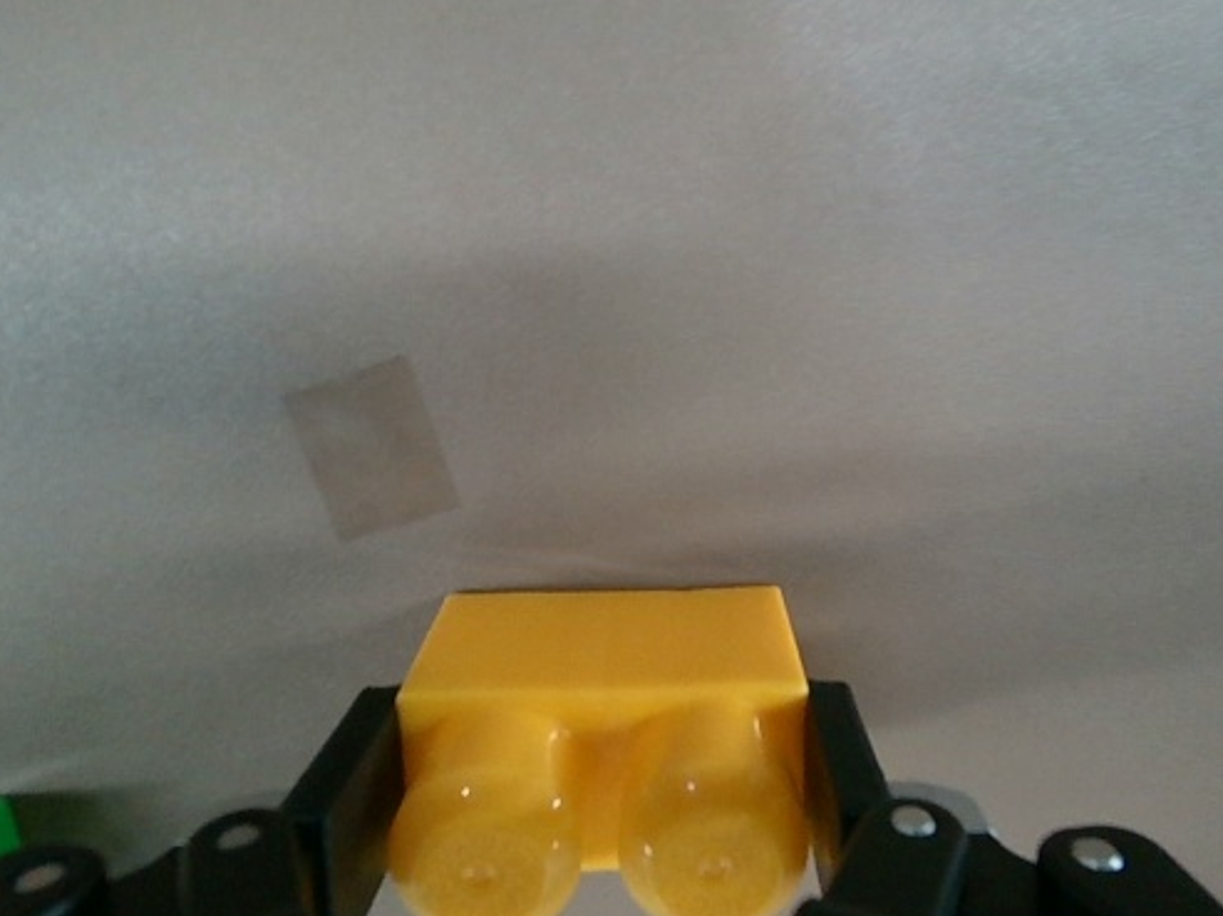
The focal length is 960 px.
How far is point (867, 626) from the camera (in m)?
0.183
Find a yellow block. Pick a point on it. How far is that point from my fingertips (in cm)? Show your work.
Where the fingertips would meet: at (607, 726), depth ≈ 16.4 cm
Yellow block: at (586, 731), depth ≈ 14.6 cm
Ahead = object depth - fingertip depth = 14.6 - 16.4 = -1.8 cm
Right of the fingertips ≈ -0.2 cm
Down from the fingertips ≈ -0.6 cm
Straight-line distance = √(ahead² + right² + down²) = √((-1.8)² + (-0.2)² + (-0.6)²) = 1.9 cm
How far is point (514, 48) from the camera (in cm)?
16.5
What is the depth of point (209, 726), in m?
0.182
